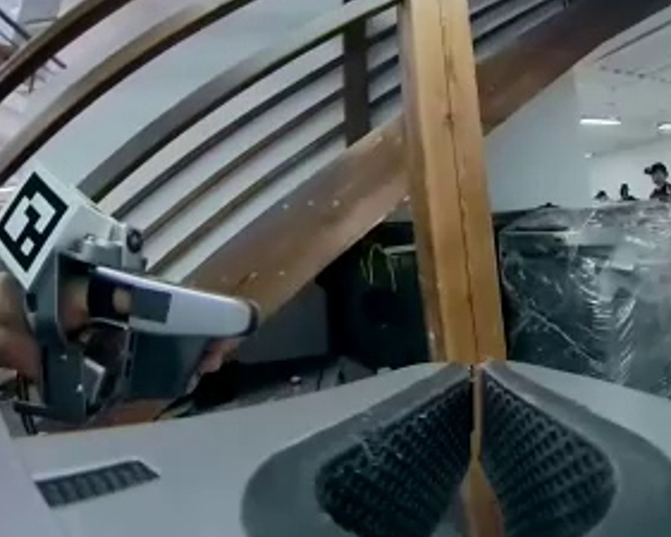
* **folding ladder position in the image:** Can't see any folding ladder.
